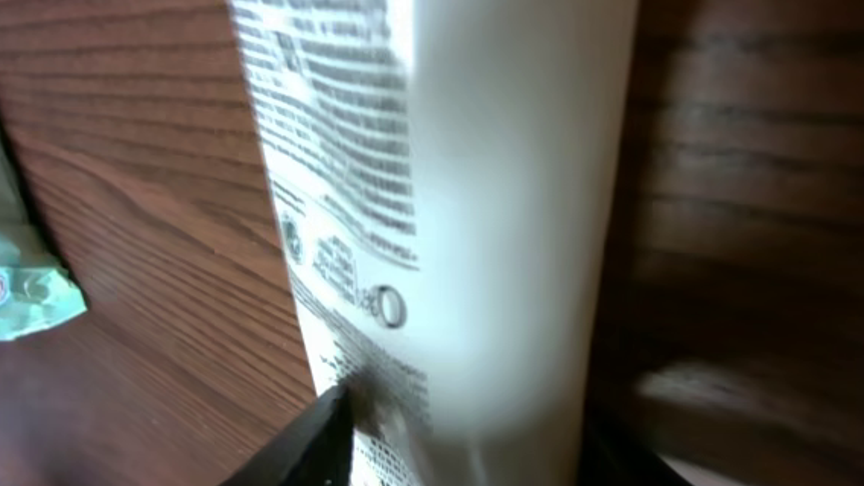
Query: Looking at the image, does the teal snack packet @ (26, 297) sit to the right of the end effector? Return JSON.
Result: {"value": false}
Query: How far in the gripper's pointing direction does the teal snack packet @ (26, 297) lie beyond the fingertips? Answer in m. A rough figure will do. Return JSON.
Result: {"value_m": 0.10}
